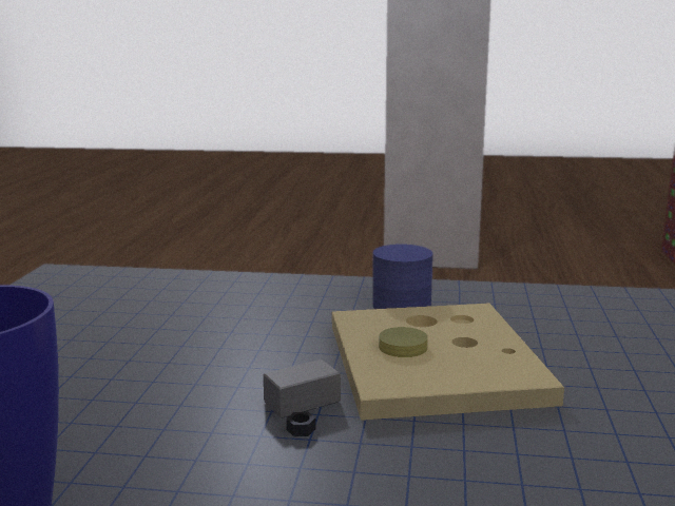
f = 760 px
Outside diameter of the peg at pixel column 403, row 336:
1.1 inches
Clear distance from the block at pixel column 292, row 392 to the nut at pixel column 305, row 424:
0.3 inches
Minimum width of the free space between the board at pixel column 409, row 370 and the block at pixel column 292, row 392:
0.3 inches
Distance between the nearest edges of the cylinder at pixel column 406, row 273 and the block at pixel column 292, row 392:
4.6 inches
